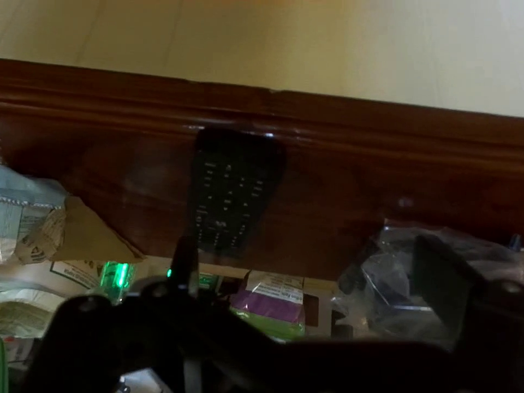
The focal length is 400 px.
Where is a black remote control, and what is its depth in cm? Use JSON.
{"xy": [238, 164], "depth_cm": 24.4}
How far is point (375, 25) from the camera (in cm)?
41.7
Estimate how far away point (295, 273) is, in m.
0.44
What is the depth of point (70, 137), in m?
0.27
